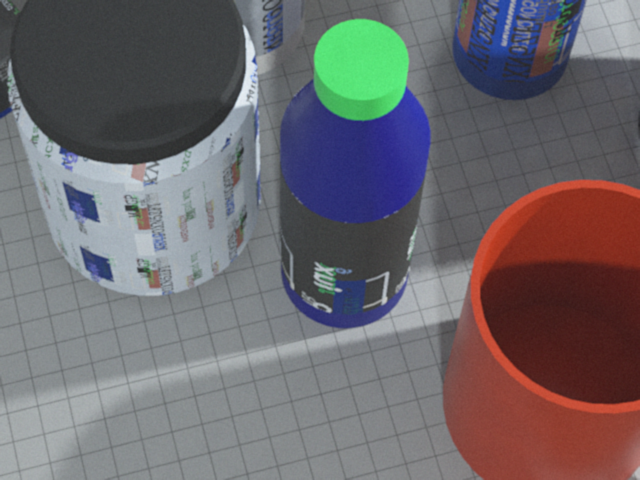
Tell me the distance between the surface at (526, 35) and the bottle at (351, 178).
Answer: 14.5 cm
Depth reading at the jar at (140, 135)?
Answer: 55.3 cm
The bottle at (351, 178) — depth?
Answer: 54.9 cm
I want to know how far the surface at (551, 419) is from the camera.
Answer: 54.6 cm
Let me know the depth of the surface at (526, 35).
Answer: 65.9 cm
So how far away from us is the surface at (209, 80) in this picture?
Answer: 56.3 cm
Compute the depth of the surface at (205, 201) in camera coordinates.
Answer: 59.9 cm
